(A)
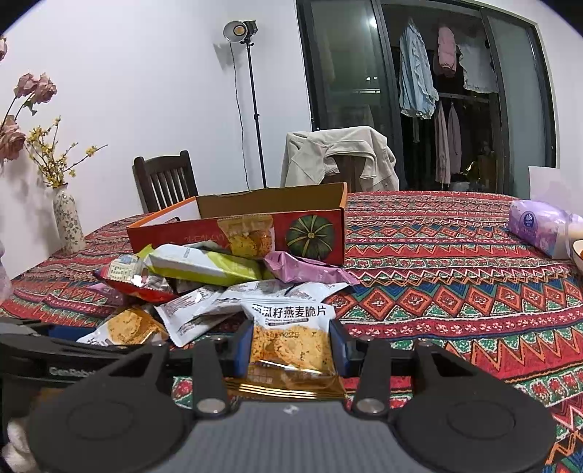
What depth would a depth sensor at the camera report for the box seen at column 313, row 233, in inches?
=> about 12.3 inches
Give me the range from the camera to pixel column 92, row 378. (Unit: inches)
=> about 2.2 inches
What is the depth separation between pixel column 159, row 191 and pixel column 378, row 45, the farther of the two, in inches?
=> about 18.5 inches
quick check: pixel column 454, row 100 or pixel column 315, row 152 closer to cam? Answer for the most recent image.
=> pixel column 315, row 152
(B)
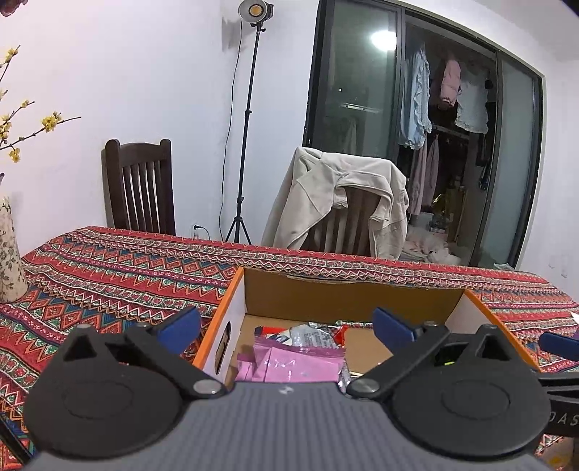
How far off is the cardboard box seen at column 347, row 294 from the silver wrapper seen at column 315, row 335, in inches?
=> about 4.4 inches
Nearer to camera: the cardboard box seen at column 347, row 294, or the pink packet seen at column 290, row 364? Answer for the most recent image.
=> the pink packet
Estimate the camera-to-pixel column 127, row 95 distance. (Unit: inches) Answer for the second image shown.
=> about 25.9 inches
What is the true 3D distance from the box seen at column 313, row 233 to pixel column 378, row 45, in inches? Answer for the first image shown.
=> about 85.7 inches
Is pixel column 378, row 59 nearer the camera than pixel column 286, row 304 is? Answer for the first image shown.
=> no
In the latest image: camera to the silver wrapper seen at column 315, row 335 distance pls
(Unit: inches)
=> about 9.6 inches
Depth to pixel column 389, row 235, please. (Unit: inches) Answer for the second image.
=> about 43.8 inches
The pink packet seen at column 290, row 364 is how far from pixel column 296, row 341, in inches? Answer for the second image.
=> about 1.8 inches
